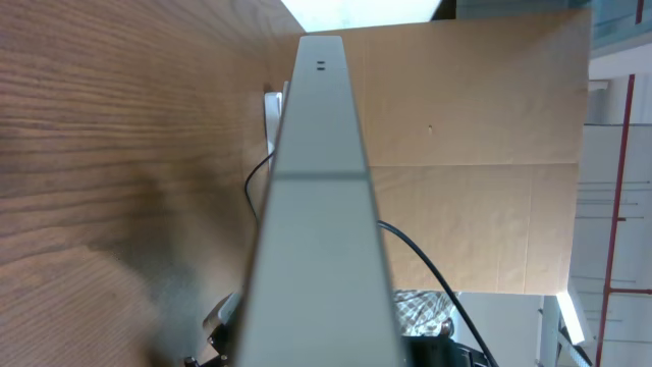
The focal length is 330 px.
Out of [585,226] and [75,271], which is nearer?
[75,271]

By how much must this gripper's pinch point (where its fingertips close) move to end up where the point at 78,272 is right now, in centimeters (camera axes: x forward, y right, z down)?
(12.7, -16.9, 2.6)

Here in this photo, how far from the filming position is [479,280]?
1041 millimetres

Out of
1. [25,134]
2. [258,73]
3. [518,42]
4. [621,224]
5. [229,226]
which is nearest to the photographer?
[25,134]

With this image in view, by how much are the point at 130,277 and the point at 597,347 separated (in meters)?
4.112

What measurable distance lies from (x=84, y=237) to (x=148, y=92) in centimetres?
13.6

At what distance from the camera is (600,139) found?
275.8 centimetres

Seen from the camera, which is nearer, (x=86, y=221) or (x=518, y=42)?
(x=86, y=221)

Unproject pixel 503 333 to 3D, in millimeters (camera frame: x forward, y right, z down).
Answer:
(3539, 1884, 1613)

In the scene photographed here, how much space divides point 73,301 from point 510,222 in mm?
1056

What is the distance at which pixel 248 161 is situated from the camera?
53.0 cm

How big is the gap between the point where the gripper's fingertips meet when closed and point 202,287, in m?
0.337

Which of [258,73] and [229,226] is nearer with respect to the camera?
[229,226]

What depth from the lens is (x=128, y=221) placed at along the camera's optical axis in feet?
0.883

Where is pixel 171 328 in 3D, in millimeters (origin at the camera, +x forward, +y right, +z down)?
(325, -156, 143)

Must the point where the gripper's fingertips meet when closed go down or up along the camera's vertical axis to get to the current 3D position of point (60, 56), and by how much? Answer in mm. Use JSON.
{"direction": "up", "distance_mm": 116}

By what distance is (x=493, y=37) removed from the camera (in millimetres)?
908

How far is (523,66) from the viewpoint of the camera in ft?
2.976

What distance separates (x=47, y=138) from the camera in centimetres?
20.1

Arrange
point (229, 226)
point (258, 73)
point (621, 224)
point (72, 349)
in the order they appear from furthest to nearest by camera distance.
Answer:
point (621, 224) → point (258, 73) → point (229, 226) → point (72, 349)

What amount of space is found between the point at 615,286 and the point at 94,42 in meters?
4.013

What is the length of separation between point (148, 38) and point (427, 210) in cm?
88.7

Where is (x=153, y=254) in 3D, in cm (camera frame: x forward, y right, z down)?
(29.9, -16.0, 6.4)

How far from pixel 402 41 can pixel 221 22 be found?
0.654 metres

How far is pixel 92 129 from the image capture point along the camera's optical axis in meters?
0.234

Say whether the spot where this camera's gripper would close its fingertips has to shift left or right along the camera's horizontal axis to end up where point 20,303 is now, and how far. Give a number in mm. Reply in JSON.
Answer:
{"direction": "left", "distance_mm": 174}

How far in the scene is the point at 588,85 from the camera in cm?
88.5
